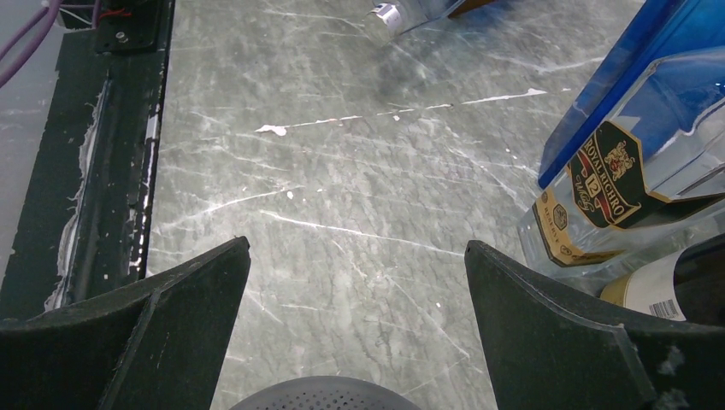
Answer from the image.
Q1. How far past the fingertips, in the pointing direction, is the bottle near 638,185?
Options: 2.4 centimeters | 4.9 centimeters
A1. 4.9 centimeters

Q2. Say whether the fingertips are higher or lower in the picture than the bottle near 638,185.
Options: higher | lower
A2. lower

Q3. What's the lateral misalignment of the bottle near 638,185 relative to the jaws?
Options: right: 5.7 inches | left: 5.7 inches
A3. right: 5.7 inches

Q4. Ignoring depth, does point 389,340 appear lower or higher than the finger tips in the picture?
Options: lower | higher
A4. lower

